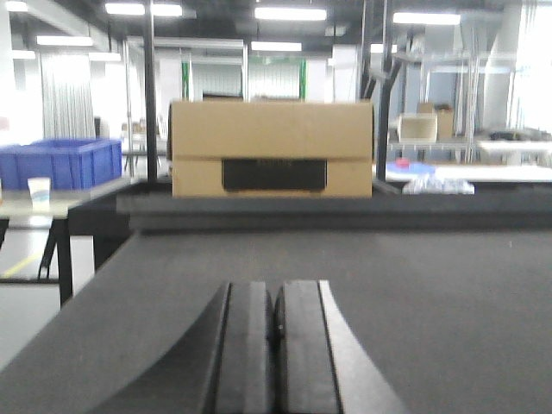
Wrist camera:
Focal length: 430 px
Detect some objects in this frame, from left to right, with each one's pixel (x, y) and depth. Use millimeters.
- white paper cup: [39, 188]; 1353 mm
- blue plastic bin: [78, 164]; 1438 mm
- brown cardboard box: [202, 178]; 944 mm
- brown cardboard box: [216, 128]; 931 mm

